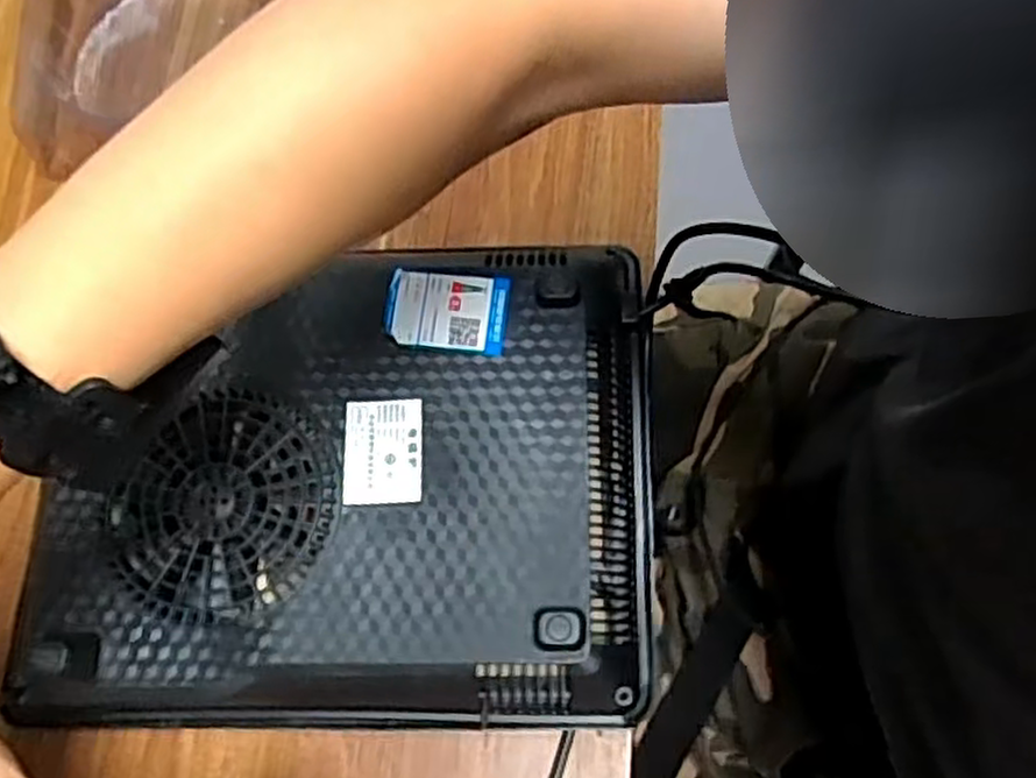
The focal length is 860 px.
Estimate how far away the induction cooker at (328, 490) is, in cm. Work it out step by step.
Edges: (40, 494), (649, 494)
Actual span ≈ 32.9 cm
Span in the image = 649 - 40 = 609 px
Depth = focal length * actual span / span in the image = 860 * 32.9 / 609 = 46.5 cm
